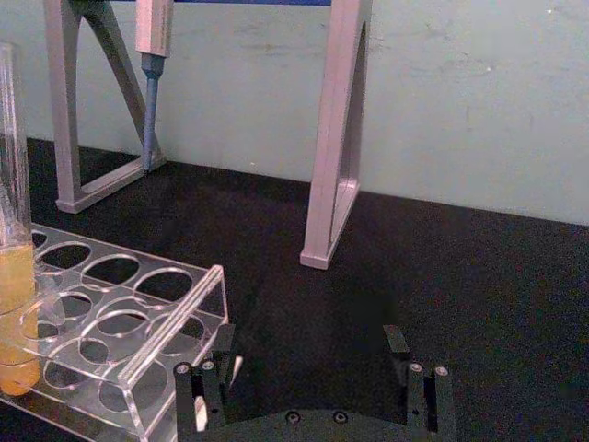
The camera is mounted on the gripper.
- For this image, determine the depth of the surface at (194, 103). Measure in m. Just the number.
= 0.479
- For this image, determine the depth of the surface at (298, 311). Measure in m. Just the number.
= 0.274
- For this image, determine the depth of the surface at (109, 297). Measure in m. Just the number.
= 0.185
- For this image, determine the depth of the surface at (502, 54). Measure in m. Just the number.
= 0.352
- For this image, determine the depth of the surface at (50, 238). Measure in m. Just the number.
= 0.223
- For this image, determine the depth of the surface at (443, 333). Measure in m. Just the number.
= 0.259
